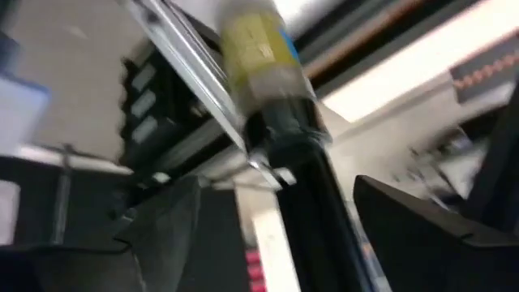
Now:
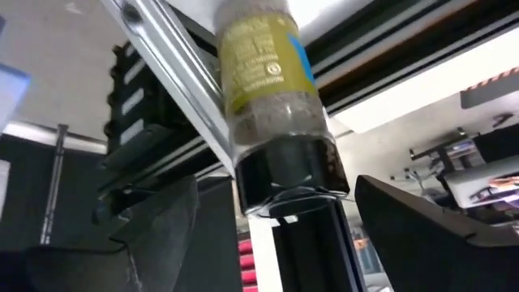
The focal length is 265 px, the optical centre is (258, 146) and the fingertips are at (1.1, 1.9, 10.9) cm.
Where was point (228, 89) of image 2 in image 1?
[231, 71]
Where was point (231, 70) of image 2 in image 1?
[233, 56]
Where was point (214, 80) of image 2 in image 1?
[221, 69]
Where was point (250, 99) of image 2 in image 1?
[248, 74]
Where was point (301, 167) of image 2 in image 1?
[289, 116]
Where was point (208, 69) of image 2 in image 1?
[215, 61]
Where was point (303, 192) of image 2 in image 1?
[292, 133]
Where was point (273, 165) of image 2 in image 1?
[267, 117]
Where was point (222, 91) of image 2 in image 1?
[226, 76]
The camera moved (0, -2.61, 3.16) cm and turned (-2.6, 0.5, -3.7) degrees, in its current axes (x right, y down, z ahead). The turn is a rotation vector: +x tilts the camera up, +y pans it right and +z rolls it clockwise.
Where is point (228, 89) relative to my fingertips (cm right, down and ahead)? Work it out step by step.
Match in image 1: (231, 71)
Lens distortion: small
With the camera's turn undone = (231, 71) rotated by (2.6, -0.5, 3.7) degrees = (234, 56)
Shift in y = 56 - 89 = -33 px
Pixels from centre = 56 - 146 = -90 px
Depth = (focal length * move down - pixels from centre * move ahead) / shift = (265 * (-2.61) - (-90) * 3.16) / (-33) = (-691.65 - (-284.4)) / (-33) = -407.25 / (-33) = 12.3 cm
Right of the camera = (x - centre x) * depth / focal length = (228 - 258) * 12.3 / 265 = -1.4 cm
Down from the camera = (y - centre y) * depth / focal length = (89 - 146) * 12.3 / 265 = -2.6 cm
Offset = (right, down, depth) - fingertips = (-1.4, -2.6, 12.3) - (1.1, 1.9, 10.9) = (-2.5, -4.5, 1.4) cm
Would the fingertips close on that exact spot? no
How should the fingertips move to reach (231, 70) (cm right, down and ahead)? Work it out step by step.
Match in image 1: (233, 56)
Lens distortion: small
With the camera's turn undone = (233, 56) rotated by (2.6, -0.5, 3.7) degrees = (237, 41)
Shift in y = 41 - 70 = -29 px
Pixels from centre = 41 - 146 = -105 px
Depth = (focal length * move down - pixels from centre * move ahead) / shift = (265 * (-2.61) - (-105) * 3.16) / (-29) = (-691.65 - (-331.8)) / (-29) = -359.85 / (-29) = 12.4 cm
Right of the camera = (x - centre x) * depth / focal length = (231 - 258) * 12.4 / 265 = -1.3 cm
Down from the camera = (y - centre y) * depth / focal length = (70 - 146) * 12.4 / 265 = -3.6 cm
Offset = (right, down, depth) - fingertips = (-1.3, -3.6, 12.4) - (1.1, 1.9, 10.9) = (-2.4, -5.5, 1.5) cm
Would the fingertips close on that exact spot? no
